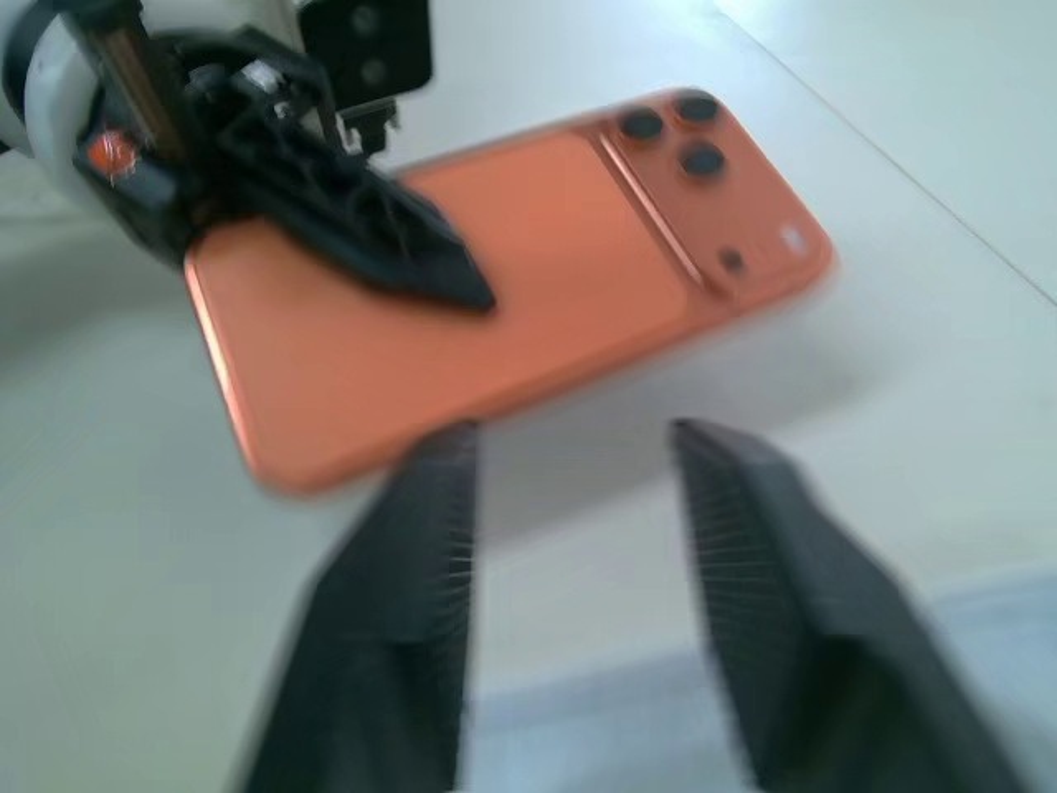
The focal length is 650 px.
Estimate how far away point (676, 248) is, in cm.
17.2
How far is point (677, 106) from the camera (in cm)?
19.2
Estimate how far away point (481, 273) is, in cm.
15.7
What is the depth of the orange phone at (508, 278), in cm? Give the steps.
True size ≈ 15.7 cm
Edge pixels: (219, 375), (788, 186)
Size in the image = √((788 − 219)² + (375 − 186)²) = 600 px
Distance = focal length × true size ÷ size in the image = 650 × 15.7 ÷ 600 = 17.0 cm
